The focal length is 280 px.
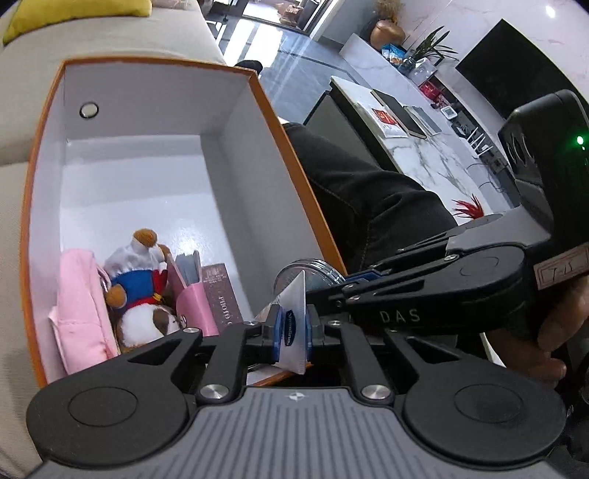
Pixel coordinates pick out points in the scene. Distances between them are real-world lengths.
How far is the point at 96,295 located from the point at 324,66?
7.756 feet

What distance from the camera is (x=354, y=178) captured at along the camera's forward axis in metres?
0.291

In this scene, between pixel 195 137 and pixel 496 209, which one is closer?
pixel 195 137

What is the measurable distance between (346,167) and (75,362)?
31.1 centimetres

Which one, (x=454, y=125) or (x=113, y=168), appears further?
(x=454, y=125)

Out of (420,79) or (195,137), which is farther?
(420,79)

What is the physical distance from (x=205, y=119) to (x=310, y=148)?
0.131 metres

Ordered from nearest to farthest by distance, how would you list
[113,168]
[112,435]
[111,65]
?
[112,435]
[111,65]
[113,168]

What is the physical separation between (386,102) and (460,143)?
1.071 metres

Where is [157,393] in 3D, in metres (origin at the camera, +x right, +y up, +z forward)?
(-0.034, -0.035, 0.056)

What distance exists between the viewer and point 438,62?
1563 mm

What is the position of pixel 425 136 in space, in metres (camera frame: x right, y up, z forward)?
(0.409, 0.357, 0.755)

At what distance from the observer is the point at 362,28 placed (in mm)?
1897

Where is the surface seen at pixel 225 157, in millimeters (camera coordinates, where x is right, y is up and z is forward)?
(-84, 111, 312)

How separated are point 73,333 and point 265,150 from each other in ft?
0.714

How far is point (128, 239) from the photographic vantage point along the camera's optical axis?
0.219 m

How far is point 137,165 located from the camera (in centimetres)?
25.4

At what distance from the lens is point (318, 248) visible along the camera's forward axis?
0.716ft

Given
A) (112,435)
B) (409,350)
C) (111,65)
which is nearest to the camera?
(112,435)

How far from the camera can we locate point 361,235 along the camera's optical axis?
27.7 centimetres

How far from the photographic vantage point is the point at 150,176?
0.257m

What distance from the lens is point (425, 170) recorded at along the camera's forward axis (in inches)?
25.00

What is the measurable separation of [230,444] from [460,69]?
2.249 meters
